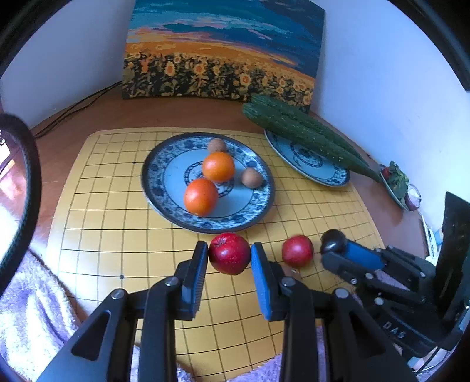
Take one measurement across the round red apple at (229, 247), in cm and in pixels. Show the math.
True size: about 2.9 cm
Opposite edges: (226, 274), (232, 233)
Apparent size = sqrt((232 - 226)^2 + (274 - 233)^2) = 41 px
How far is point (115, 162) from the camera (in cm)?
18.8
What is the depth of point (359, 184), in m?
0.30
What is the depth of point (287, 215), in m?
0.20
